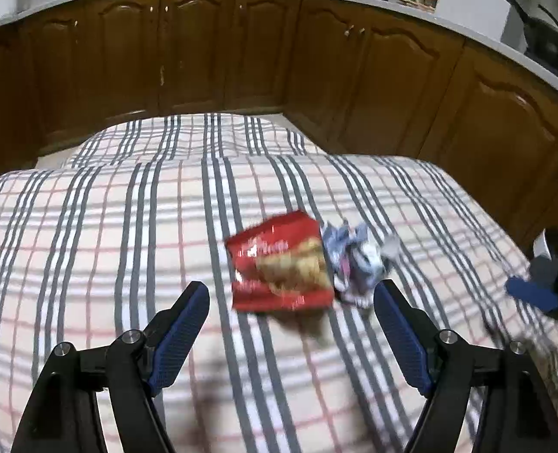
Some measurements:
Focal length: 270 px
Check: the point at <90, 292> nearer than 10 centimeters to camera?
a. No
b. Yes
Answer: a
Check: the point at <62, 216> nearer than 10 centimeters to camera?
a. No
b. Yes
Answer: a
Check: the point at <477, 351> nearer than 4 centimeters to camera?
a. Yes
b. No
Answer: b
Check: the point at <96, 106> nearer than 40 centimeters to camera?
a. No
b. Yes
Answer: a
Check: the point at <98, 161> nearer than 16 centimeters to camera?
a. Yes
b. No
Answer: b
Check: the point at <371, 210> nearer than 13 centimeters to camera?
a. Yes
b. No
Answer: b
